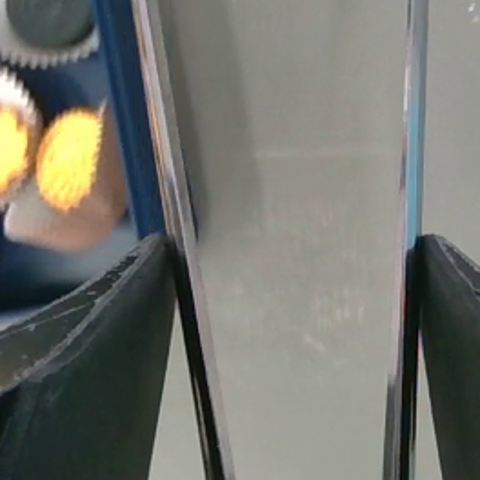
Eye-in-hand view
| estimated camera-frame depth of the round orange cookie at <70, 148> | 12.9 inches |
